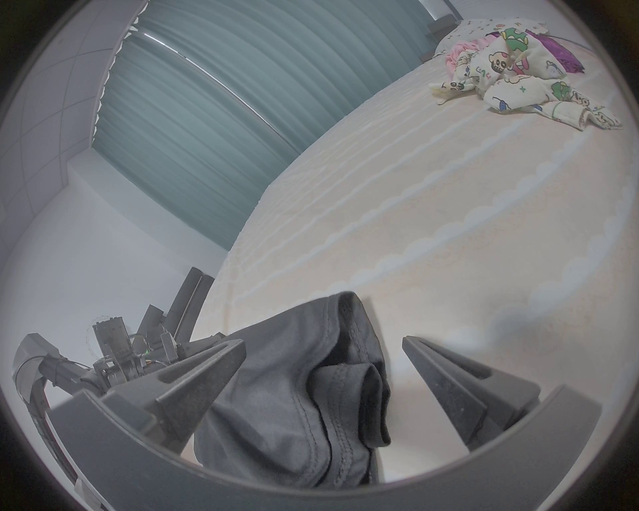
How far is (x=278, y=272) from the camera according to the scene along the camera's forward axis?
11.10 inches

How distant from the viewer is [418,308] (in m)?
0.104

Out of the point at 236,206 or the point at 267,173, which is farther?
the point at 236,206

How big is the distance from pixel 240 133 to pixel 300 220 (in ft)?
4.958

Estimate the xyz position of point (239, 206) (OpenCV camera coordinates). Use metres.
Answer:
(-0.907, -0.565, 1.828)

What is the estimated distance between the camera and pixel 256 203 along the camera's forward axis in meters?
1.810

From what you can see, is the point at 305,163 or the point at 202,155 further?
the point at 202,155

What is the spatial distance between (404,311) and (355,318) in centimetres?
3.5

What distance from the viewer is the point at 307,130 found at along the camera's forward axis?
49.27 inches

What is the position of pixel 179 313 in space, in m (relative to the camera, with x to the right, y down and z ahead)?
(-1.485, 0.616, 1.470)

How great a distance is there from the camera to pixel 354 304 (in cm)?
12.6

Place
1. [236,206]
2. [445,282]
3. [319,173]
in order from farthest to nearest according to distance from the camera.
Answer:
[236,206]
[319,173]
[445,282]

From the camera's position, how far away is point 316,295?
0.185m

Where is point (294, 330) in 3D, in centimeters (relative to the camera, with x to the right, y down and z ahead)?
(-2.2, 6.6, 14.6)

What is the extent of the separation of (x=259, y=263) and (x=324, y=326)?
27.8 cm

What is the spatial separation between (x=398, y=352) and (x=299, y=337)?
0.080 m

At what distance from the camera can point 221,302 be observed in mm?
432

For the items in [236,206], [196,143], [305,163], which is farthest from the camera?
[236,206]

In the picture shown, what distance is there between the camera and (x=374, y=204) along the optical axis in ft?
0.665

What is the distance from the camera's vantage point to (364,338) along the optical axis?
110mm

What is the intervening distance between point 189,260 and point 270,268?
2.086 m

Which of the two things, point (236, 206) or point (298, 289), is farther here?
point (236, 206)

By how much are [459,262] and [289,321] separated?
0.150m
